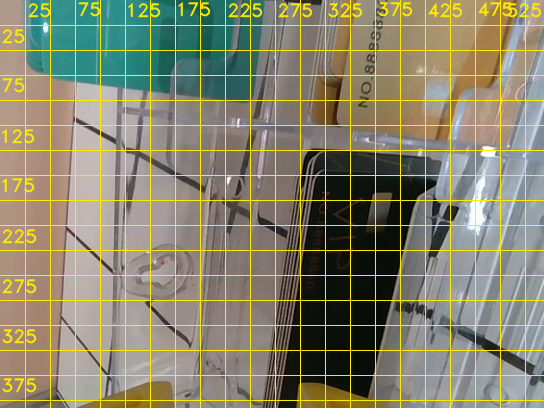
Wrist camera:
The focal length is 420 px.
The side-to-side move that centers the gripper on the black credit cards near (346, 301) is 3.1 cm to the right.
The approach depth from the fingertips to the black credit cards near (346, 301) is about 2.7 cm.
